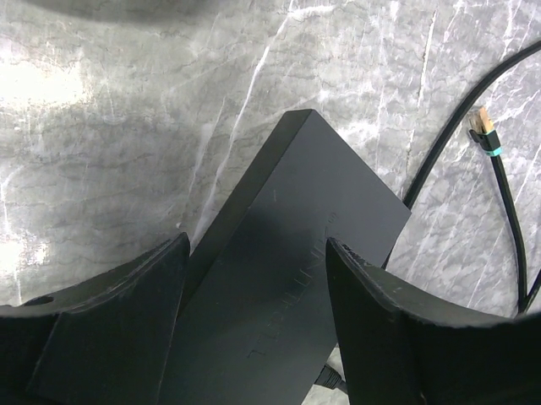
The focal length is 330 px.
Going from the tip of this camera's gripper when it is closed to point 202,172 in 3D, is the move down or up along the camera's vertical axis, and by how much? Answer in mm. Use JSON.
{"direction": "up", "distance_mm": 33}

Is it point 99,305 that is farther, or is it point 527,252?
point 527,252

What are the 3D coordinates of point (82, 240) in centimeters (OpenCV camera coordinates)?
(-8.1, 1.6, 14.1)

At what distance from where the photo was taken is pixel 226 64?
158mm

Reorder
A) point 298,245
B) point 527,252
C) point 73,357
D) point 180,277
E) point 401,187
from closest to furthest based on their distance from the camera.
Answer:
1. point 73,357
2. point 180,277
3. point 298,245
4. point 401,187
5. point 527,252

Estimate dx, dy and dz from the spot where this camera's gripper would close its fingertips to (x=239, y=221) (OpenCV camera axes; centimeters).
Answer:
(-0.7, -1.0, -0.5)

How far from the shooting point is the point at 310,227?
6.50 inches

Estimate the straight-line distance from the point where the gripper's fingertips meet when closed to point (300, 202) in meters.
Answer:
0.030

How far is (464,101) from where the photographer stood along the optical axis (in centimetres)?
24.6

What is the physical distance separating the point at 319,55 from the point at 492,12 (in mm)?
168

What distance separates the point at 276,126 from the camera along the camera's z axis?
174 millimetres

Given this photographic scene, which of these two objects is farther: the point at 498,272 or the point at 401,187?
the point at 498,272

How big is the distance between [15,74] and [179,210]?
8.1 centimetres

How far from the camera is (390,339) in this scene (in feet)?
0.230

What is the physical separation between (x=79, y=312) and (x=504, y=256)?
0.381 m

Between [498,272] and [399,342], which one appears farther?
[498,272]

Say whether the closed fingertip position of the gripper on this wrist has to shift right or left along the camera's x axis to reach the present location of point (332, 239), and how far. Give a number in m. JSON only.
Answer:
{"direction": "right", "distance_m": 0.034}

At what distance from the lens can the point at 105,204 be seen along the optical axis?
0.470 feet

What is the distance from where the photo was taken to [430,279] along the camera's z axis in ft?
0.897

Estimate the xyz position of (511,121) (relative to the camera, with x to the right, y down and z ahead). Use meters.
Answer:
(0.214, -0.074, 0.289)

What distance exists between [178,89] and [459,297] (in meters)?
0.297

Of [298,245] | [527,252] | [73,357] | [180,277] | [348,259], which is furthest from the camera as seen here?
[527,252]

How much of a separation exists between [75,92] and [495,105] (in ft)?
0.996

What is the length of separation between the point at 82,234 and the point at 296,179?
9.8 cm

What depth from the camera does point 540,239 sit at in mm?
361

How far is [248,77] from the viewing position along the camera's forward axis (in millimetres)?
164

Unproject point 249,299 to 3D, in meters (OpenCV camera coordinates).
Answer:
(-0.009, 0.045, 0.155)
